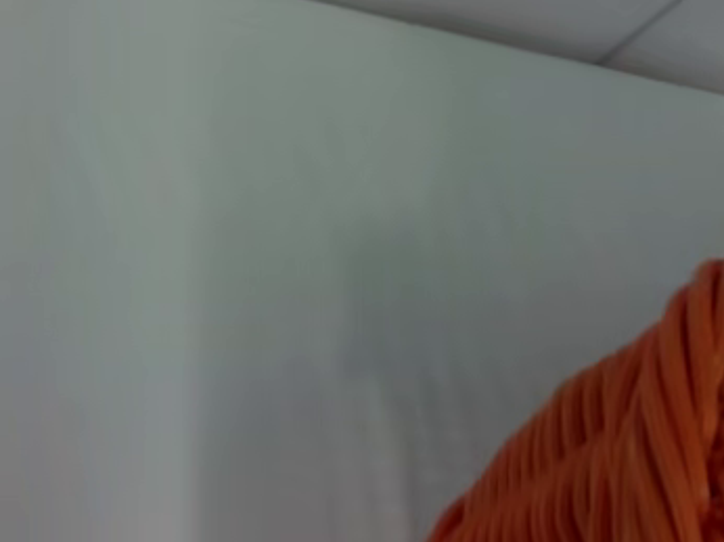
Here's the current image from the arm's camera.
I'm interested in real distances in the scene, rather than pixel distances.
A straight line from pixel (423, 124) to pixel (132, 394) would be 13.5 centimetres long.
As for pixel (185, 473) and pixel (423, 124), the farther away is pixel (423, 124).
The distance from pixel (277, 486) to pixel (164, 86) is 11.5 centimetres.
